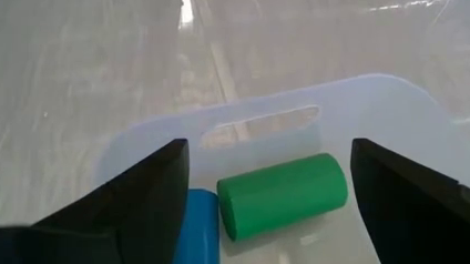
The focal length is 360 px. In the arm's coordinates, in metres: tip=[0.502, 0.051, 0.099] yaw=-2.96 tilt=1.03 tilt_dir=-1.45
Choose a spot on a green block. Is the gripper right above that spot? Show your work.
Green block: pixel (281, 194)
Going straight down, the gripper lands at: (240, 238)
Offset right in the picture ≈ 0.019 m
Offset up in the picture ≈ 0.018 m
Picture right, in the arm's axes = (cos(yaw), sin(yaw)) = (cos(-2.96), sin(-2.96)) = (-0.984, -0.181)
Picture up, in the arm's axes = (-sin(yaw), cos(yaw)) = (0.181, -0.984)
Move = offset right * picture right + offset up * picture up = 0.019 * (-0.984, -0.181) + 0.018 * (0.181, -0.984) = (-0.015, -0.021) m
New position = tip + move = (0.502, 0.051) + (-0.015, -0.021) = (0.487, 0.030) m
Distance to move = sqrt((-0.015)^2 + (-0.021)^2) = 0.026 m
Lined up (within 0.02 m)? 0.026 >= 0.02, so no
